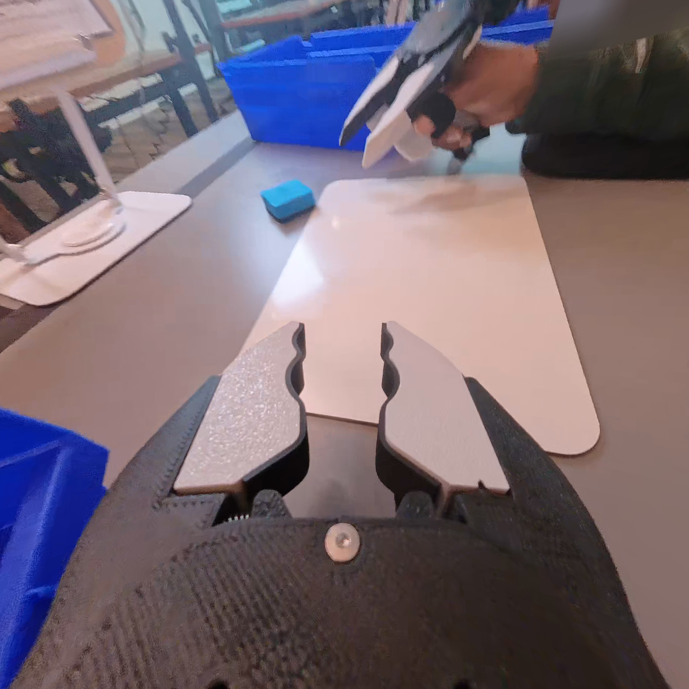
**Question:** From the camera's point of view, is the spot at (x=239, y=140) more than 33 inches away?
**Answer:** No.

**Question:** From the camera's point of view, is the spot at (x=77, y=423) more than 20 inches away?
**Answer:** No.

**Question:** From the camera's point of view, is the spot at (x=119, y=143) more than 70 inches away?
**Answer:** Yes.

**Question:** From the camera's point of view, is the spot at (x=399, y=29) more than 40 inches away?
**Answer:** No.

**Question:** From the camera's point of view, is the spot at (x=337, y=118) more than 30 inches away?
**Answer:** No.

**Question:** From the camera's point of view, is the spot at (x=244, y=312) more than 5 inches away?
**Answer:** Yes.

